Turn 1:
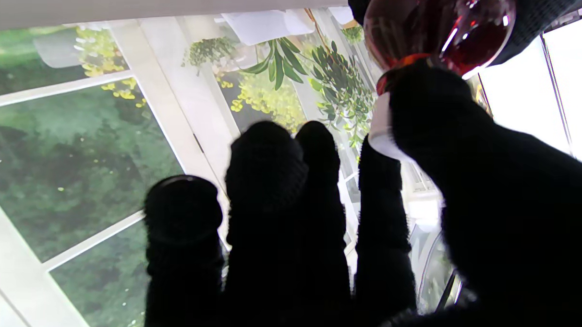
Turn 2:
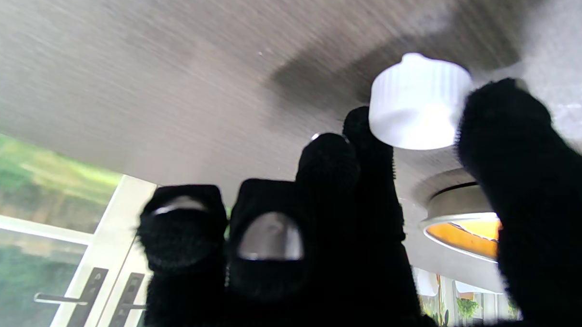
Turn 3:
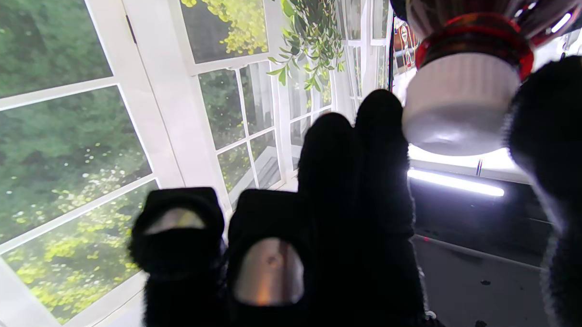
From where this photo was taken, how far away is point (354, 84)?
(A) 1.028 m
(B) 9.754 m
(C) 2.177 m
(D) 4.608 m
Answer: (A)
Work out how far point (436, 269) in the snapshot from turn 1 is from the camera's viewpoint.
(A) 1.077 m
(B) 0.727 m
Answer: (A)
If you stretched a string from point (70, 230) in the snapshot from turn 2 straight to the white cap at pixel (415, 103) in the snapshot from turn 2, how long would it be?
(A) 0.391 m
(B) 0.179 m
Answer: (A)
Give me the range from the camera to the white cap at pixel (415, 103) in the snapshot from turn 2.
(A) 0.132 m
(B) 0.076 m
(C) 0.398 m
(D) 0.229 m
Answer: (B)
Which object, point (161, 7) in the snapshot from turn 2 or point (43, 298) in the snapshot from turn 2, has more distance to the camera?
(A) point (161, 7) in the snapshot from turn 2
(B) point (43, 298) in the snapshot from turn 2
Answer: (B)
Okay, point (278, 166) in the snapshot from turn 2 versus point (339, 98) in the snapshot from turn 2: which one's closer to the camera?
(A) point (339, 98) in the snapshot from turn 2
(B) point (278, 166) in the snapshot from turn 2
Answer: (A)
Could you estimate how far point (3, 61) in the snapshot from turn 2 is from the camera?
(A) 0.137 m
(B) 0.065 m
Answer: (A)
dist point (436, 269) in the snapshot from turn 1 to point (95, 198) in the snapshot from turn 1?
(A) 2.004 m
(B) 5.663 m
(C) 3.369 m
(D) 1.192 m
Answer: (D)
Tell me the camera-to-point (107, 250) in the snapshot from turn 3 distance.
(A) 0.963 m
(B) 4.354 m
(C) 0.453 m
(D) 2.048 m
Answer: (C)
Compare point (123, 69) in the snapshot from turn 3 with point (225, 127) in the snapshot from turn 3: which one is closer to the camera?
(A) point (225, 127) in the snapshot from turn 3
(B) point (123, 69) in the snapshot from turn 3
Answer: (B)
